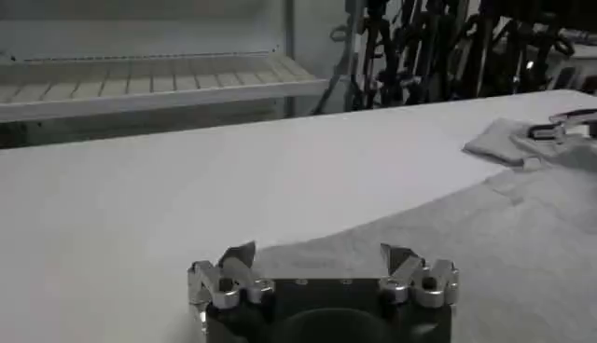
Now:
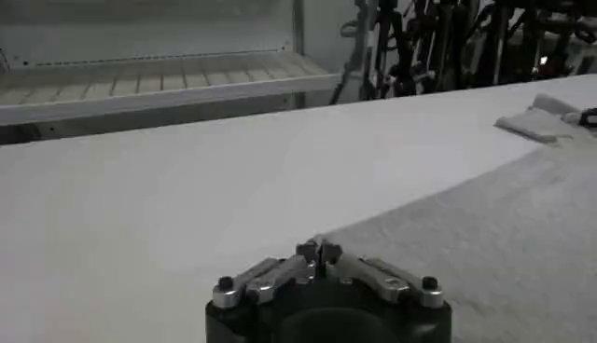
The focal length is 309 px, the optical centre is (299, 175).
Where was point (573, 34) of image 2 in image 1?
[552, 46]
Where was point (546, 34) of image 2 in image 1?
[527, 46]
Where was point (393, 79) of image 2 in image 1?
[380, 85]
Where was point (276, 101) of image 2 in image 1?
[266, 102]
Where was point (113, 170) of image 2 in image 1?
[103, 178]
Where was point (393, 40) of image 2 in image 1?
[380, 47]
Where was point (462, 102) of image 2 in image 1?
[440, 116]
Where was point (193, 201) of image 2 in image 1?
[180, 211]
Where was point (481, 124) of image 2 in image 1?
[456, 138]
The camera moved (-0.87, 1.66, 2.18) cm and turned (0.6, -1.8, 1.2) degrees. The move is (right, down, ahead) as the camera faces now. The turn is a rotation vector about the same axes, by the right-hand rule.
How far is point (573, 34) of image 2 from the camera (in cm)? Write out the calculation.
In image 1: (552, 46)
Lens distortion: small
Corrected for the turn = (552, 46) rotated by (-0.6, 1.8, -1.2) degrees = (565, 41)
Parallax in x = 565 - 573 = -8 px, too small to triangulate
Estimated depth ≈ 123.9 cm
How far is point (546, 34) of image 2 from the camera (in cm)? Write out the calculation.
In image 1: (527, 46)
Lens distortion: small
Corrected for the turn = (527, 46) rotated by (-0.6, 1.8, -1.2) degrees = (538, 42)
Parallax in x = 538 - 546 = -8 px, too small to triangulate
Estimated depth ≈ 129.7 cm
